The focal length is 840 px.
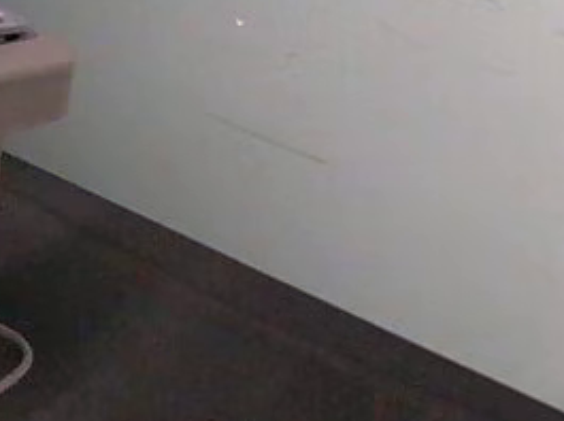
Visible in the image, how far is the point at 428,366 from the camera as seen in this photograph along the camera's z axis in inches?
16.03

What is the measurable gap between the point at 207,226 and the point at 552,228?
326 mm

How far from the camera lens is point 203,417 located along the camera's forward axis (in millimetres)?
335

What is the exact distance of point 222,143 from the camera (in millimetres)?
783

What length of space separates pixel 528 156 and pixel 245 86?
10.05 inches

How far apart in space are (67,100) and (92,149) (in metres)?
0.68

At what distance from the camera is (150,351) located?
0.36 meters

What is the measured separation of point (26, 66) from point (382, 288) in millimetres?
619

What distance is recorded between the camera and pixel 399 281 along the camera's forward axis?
0.75 meters

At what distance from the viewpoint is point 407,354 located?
0.41 m

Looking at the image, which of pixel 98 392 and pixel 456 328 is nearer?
pixel 98 392

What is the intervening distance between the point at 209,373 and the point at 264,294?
7.7 centimetres

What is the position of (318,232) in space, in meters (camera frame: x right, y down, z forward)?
(0.034, 0.021, 0.771)

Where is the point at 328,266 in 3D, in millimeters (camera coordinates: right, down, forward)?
(45, 52, 777)

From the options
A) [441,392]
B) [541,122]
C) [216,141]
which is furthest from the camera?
[216,141]

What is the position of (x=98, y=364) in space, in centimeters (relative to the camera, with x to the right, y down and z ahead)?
(-7.3, 6.3, 34.6)

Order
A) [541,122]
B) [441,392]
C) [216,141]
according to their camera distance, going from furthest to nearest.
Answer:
[216,141]
[541,122]
[441,392]

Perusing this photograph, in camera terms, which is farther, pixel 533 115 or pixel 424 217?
pixel 424 217

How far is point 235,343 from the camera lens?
38.5cm

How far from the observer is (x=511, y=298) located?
0.71 m

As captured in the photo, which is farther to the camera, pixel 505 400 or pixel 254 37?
pixel 254 37

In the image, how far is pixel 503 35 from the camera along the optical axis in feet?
2.13

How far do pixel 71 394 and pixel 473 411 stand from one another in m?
0.18
